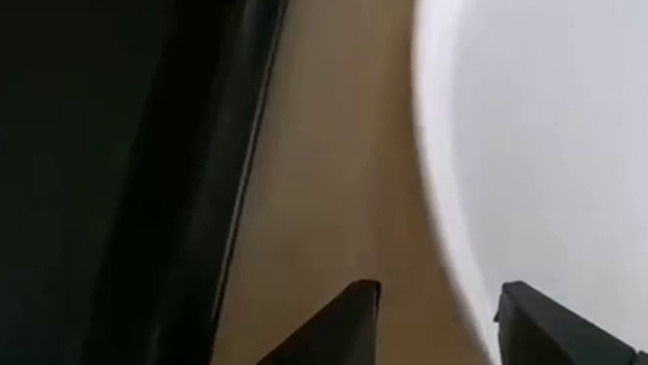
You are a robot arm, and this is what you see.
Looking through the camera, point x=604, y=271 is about 13.3 cm away.
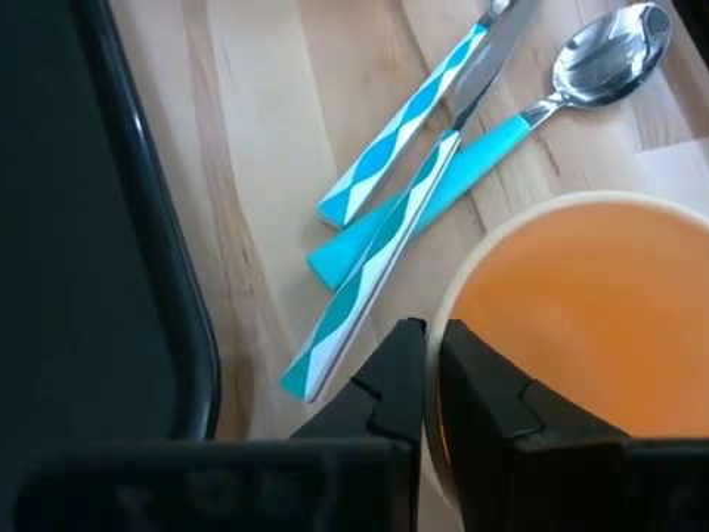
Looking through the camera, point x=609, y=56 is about 20.0 cm away.
